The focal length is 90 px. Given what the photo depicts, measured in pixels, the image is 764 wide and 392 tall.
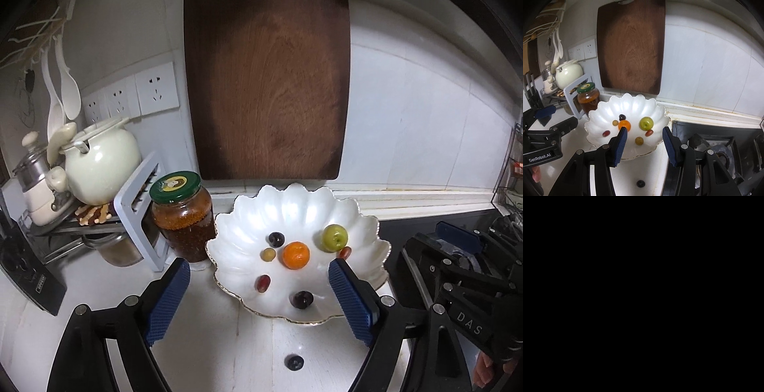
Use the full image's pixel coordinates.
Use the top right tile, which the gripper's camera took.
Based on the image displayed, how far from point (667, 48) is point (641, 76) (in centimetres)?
13.8

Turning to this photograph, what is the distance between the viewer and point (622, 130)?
0.10 meters

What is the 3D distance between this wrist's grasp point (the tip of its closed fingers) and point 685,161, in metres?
0.08

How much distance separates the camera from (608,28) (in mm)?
241

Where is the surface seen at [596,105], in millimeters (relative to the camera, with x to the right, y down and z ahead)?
(-193, 5, 343)

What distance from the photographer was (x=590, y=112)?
302mm

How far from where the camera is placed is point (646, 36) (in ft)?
0.79

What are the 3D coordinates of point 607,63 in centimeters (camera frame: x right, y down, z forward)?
(-14.9, -16.4, 32.8)

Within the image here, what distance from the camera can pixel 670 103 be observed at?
39.6 cm

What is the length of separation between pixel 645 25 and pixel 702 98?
35.7 centimetres

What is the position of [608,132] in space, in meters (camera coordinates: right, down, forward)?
(-0.123, 0.099, 0.296)

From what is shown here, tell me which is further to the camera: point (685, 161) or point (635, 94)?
point (635, 94)

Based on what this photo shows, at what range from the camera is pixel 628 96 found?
0.40 m

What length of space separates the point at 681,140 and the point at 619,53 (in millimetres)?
380

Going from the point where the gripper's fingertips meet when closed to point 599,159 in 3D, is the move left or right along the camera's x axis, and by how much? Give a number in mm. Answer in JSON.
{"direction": "left", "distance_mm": 36}

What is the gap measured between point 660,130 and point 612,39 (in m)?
0.36

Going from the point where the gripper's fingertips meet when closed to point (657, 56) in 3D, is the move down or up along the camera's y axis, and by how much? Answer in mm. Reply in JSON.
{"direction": "up", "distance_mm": 189}

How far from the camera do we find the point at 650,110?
1.238 ft

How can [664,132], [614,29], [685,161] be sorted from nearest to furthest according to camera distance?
[685,161] → [664,132] → [614,29]

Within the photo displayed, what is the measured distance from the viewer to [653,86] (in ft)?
1.10

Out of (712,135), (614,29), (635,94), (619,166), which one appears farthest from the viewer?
(635,94)

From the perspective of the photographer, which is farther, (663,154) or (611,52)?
(611,52)

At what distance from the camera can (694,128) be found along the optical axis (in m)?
0.33

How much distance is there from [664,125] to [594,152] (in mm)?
252

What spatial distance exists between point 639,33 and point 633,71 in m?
0.14

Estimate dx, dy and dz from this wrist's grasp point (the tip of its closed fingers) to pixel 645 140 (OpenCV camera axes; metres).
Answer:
(0.002, 0.082, 0.157)

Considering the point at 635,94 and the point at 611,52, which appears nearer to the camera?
the point at 611,52
